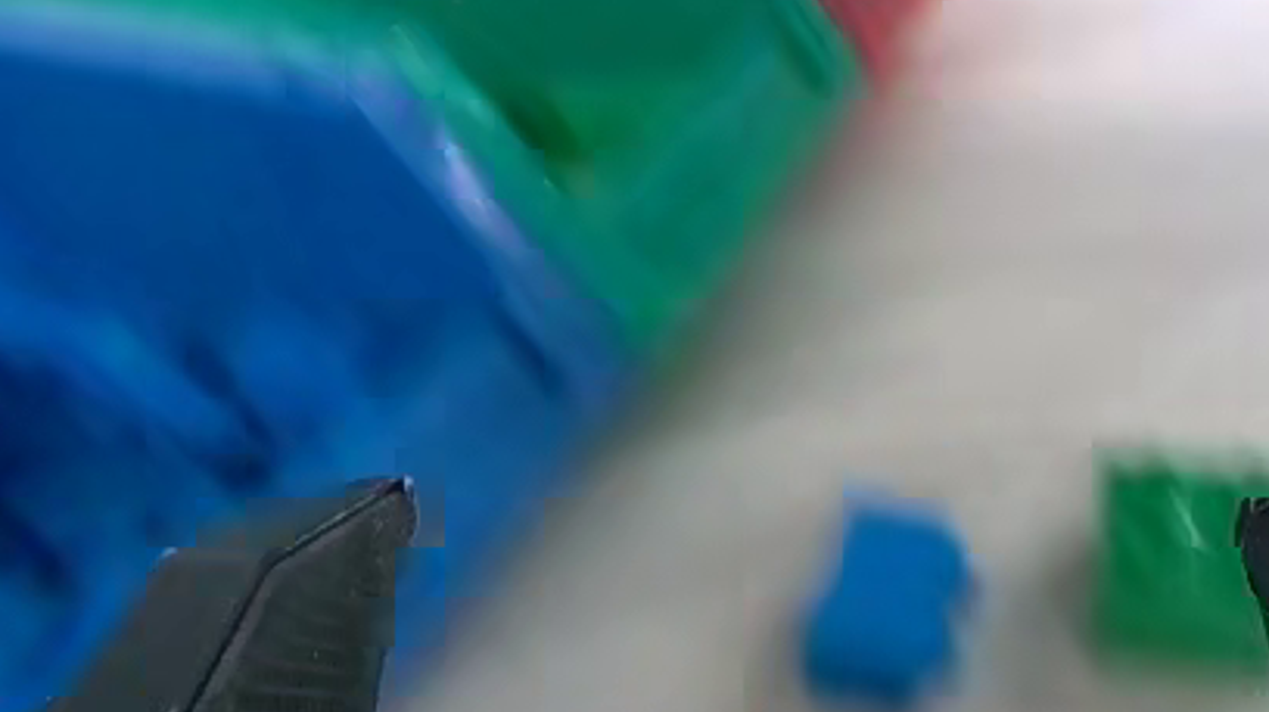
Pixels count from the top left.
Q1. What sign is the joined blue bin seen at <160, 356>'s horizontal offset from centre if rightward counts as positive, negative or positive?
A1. Negative

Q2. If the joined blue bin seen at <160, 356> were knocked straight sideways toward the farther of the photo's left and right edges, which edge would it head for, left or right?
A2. Right

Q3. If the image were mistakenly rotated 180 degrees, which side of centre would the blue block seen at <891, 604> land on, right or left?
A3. Left

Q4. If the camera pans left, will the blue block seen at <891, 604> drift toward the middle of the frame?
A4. No

